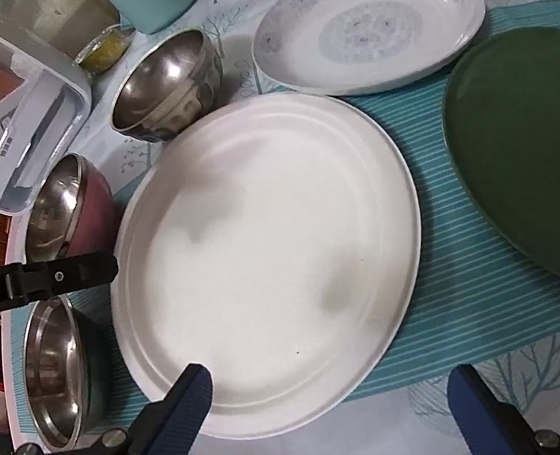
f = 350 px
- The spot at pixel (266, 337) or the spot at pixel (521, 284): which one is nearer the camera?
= spot at pixel (521, 284)
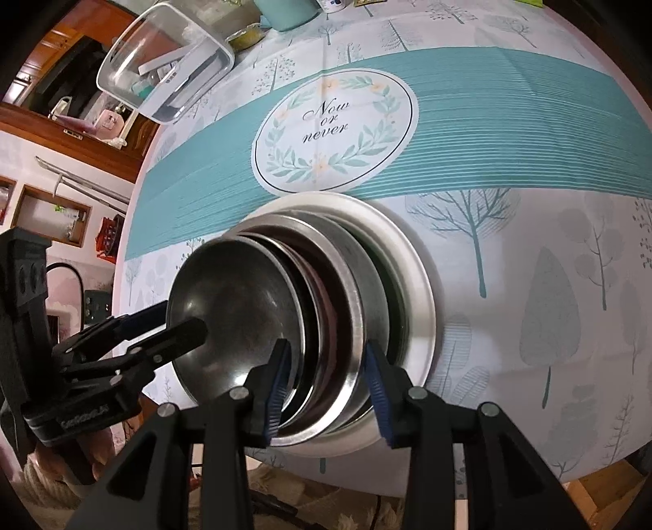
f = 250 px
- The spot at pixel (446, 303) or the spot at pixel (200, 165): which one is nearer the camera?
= spot at pixel (446, 303)
